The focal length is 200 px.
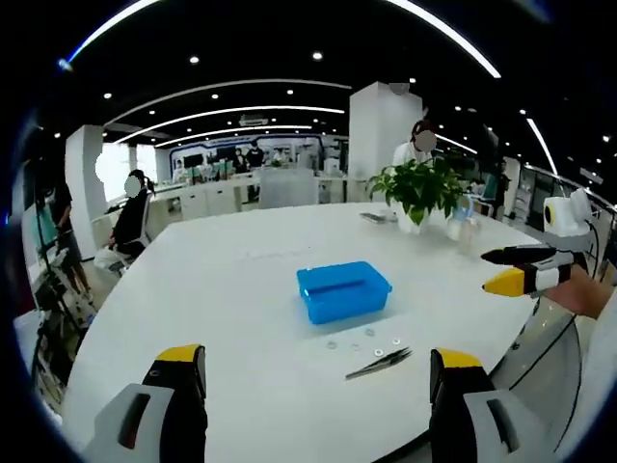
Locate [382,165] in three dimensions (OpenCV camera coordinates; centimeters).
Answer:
(95.1, -125.2, 275.4)

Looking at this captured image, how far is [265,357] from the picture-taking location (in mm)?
292

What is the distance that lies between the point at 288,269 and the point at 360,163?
307.0 cm

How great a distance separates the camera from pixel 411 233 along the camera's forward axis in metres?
0.80

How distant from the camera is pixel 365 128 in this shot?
9.058 feet

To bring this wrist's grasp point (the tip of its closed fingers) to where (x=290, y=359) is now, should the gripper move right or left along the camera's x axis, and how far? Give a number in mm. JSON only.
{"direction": "left", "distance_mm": 49}

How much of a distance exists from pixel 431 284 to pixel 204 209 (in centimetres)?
261.4

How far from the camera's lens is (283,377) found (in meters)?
0.26

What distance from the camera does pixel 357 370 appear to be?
270 millimetres

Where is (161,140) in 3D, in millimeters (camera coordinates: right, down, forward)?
(-4462, -3092, 3842)

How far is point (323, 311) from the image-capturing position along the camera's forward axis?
0.35m

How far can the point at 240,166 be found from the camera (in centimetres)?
462.6

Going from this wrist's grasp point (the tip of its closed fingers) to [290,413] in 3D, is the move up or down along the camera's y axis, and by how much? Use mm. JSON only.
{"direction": "down", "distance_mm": 160}

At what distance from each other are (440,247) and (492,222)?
2.950 ft

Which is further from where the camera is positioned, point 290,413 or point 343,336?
point 343,336

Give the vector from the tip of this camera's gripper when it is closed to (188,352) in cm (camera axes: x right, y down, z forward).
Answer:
(-6.7, -0.8, -4.0)

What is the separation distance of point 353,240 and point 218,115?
535.8 cm

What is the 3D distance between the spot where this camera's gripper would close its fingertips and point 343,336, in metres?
0.25

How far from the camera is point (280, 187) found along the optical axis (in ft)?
5.52

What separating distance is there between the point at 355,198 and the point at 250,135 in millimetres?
3507

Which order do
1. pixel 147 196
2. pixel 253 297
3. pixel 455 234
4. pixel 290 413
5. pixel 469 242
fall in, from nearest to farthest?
pixel 290 413, pixel 253 297, pixel 469 242, pixel 455 234, pixel 147 196

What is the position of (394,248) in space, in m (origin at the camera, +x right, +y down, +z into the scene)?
(0.262, -0.003, 0.666)

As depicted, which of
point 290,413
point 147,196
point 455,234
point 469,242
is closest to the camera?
point 290,413

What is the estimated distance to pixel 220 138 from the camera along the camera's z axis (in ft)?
14.60

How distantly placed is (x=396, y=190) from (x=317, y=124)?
5136 millimetres

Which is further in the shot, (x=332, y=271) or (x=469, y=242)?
(x=469, y=242)
